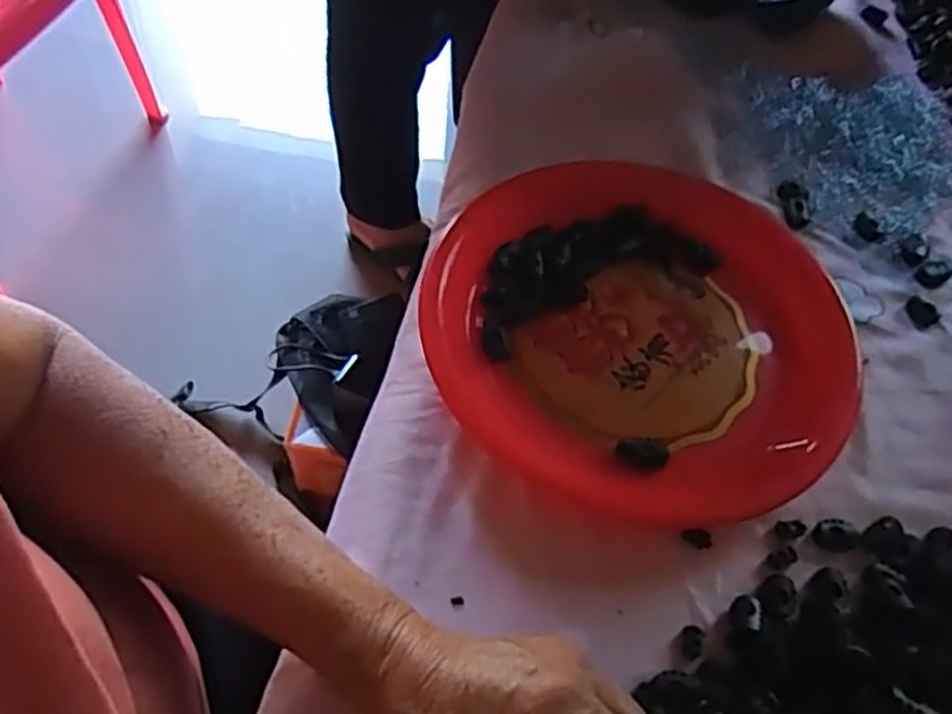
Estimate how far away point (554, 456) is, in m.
0.471
